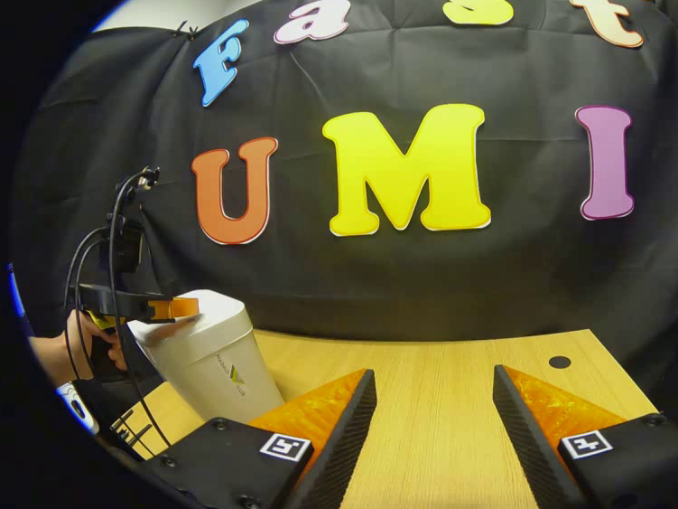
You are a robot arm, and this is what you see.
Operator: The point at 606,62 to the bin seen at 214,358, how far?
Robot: ~43.9 in.
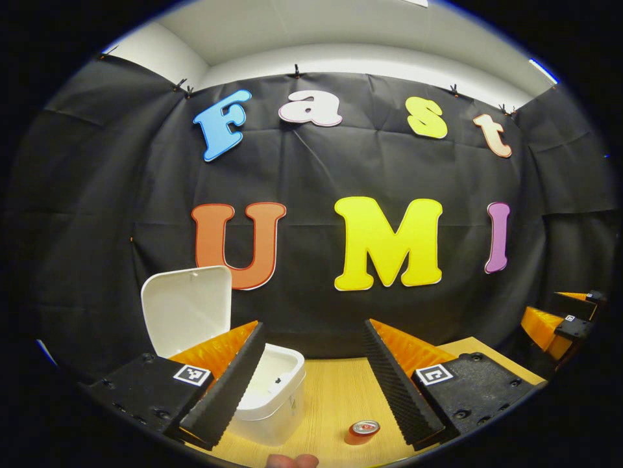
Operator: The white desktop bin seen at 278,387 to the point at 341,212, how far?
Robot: ~19.1 in.
